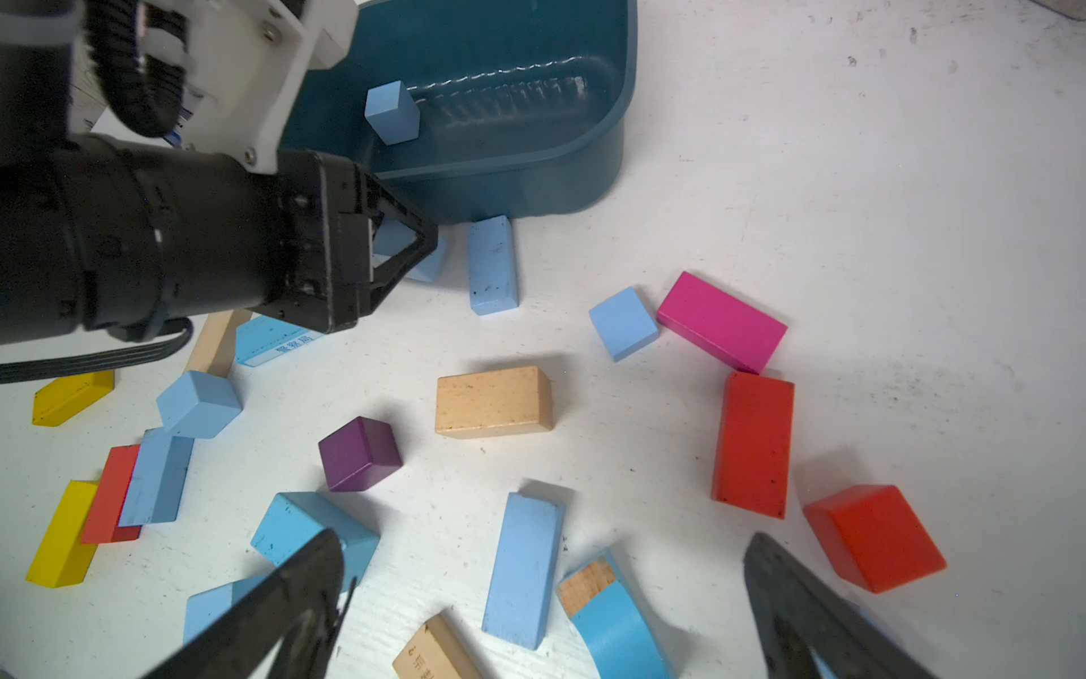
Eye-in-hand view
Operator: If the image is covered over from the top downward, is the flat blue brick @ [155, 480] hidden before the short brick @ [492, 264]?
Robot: No
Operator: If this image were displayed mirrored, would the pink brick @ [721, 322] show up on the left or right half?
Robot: Left
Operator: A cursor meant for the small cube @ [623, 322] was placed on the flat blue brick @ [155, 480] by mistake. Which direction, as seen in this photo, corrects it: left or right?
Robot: Right
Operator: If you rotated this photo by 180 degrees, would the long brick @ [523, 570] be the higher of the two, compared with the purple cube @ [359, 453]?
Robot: Yes
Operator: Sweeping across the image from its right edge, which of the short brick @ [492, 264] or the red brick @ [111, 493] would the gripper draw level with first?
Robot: The short brick
